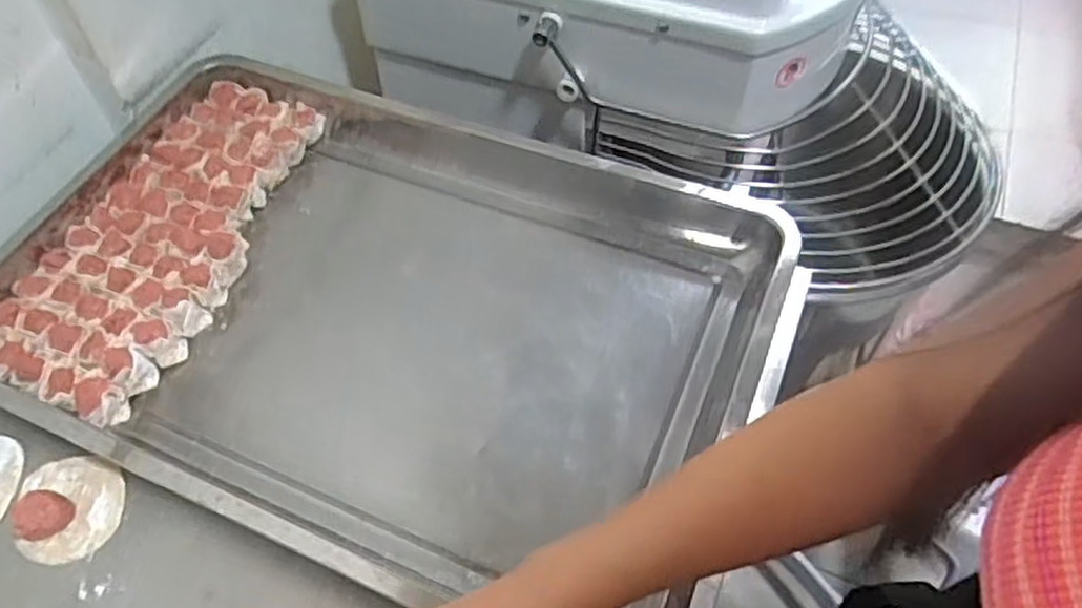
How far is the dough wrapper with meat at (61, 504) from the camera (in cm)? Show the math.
Opposite edges: (11, 510), (124, 509)
True size ≈ 8.0 cm
Size in the image = √((124 − 11)² + (510 − 509)²) = 113 px
Focal length ≈ 770 px
Depth = focal length × true size ÷ size in the image = 770 × 8.0 ÷ 113 = 54.5 cm
